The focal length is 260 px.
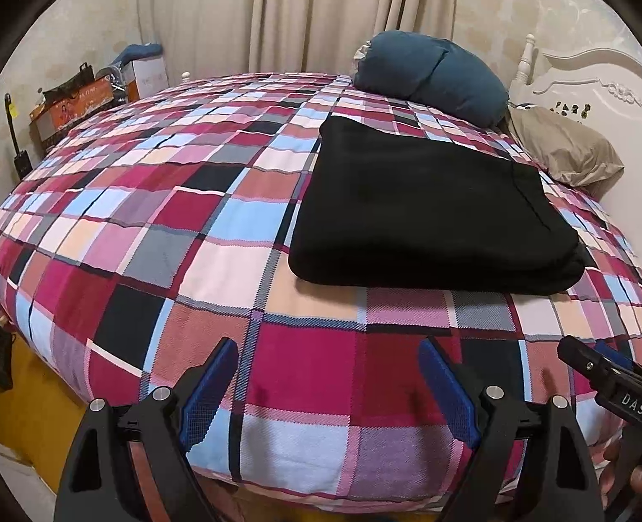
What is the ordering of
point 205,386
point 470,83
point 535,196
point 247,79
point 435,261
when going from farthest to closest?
point 247,79
point 470,83
point 535,196
point 435,261
point 205,386

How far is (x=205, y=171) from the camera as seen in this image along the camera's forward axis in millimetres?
273

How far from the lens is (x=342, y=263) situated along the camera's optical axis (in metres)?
0.161

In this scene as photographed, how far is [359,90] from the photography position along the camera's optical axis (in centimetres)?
74.1

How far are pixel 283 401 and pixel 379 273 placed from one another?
10.1 centimetres

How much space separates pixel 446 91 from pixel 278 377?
874 mm

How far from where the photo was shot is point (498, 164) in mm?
251

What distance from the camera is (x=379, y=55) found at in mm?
595

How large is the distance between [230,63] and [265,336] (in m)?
1.786

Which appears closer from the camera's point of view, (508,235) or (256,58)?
(508,235)

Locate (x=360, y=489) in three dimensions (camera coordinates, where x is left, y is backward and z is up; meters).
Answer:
(-0.022, -0.105, -0.134)

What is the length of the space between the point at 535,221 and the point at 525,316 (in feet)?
0.329

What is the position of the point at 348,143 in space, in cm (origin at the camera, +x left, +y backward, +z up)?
(-2.7, -24.0, 11.9)

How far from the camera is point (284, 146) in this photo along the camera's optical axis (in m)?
0.331

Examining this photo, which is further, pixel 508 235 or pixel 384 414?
pixel 508 235

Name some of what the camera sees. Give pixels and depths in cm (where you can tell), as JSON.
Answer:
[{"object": "white headboard", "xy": [599, 86]}, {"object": "dark blue pillow", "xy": [431, 74], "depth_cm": 58.9}, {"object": "wooden floor", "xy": [29, 409]}, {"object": "tan pillow", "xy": [569, 154]}, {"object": "checked bedspread", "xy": [159, 225], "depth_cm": 20.7}]

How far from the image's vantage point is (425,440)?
11.5 centimetres

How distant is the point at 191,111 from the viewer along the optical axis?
19.14 inches
